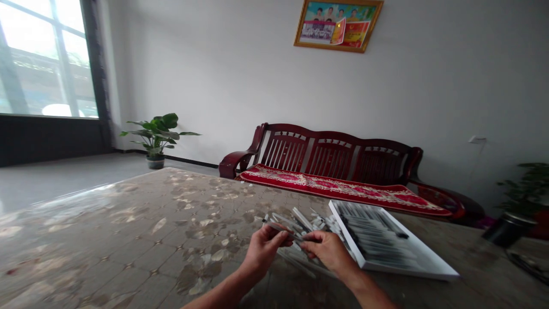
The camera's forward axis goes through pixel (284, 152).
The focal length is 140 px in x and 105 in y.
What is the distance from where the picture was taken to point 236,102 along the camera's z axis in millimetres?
1985

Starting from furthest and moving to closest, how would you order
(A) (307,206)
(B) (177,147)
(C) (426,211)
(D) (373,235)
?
(B) (177,147) > (C) (426,211) > (A) (307,206) > (D) (373,235)

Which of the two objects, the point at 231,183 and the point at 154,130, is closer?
the point at 231,183

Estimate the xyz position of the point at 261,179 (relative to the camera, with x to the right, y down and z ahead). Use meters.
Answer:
(-0.177, 0.269, 1.031)

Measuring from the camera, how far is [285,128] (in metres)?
1.463

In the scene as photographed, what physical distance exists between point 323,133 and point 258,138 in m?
0.710

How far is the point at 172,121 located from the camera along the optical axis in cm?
148.7

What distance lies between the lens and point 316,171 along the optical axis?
1.477 m

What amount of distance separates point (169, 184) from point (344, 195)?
1.046m

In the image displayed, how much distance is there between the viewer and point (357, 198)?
97.5 centimetres

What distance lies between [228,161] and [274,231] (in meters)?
0.785

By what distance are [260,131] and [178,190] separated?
1.053m

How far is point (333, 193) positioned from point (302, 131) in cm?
87.3

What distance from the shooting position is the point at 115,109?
1.722 metres

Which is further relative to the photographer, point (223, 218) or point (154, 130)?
point (154, 130)

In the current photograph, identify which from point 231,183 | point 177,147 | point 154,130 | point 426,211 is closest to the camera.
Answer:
point 231,183

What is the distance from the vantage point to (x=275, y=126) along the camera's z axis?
145.3cm

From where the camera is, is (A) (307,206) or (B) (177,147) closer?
(A) (307,206)

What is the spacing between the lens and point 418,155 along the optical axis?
1409mm

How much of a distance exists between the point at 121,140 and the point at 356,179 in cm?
325.2

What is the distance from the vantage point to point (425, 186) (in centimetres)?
125.8

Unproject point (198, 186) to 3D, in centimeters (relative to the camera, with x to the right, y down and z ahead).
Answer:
(-39.1, 20.5, 60.8)

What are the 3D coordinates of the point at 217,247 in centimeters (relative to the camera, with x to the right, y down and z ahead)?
(-17.2, 32.0, 34.2)
